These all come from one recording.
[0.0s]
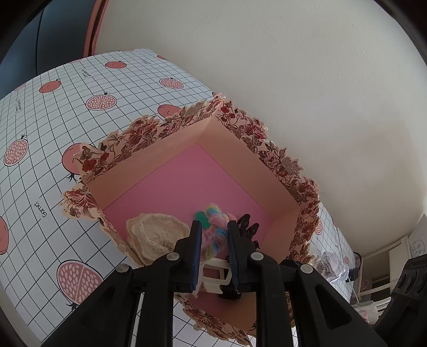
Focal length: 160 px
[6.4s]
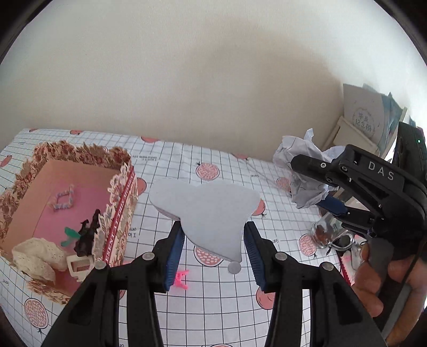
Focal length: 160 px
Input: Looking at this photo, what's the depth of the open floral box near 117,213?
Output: Around 191 mm.
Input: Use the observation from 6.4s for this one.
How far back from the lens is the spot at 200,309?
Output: Around 203 mm.
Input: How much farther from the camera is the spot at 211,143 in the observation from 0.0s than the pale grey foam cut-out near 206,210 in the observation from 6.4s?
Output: 184 mm.
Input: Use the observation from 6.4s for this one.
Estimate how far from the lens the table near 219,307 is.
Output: Around 212 mm.
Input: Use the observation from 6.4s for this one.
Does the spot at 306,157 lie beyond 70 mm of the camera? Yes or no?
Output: Yes.
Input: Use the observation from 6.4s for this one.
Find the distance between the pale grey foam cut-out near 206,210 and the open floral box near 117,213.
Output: Around 149 mm.
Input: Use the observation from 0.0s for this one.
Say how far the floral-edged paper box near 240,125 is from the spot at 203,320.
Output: Around 251 mm.
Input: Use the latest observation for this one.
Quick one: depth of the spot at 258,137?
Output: Around 553 mm.
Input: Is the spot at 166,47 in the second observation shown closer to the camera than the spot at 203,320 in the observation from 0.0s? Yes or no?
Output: No.
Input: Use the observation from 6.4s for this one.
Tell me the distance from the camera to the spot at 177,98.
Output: Around 444 mm.
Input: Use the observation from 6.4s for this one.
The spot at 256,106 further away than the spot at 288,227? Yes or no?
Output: Yes.
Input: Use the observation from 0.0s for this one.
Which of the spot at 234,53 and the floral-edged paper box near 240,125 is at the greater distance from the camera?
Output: The spot at 234,53.
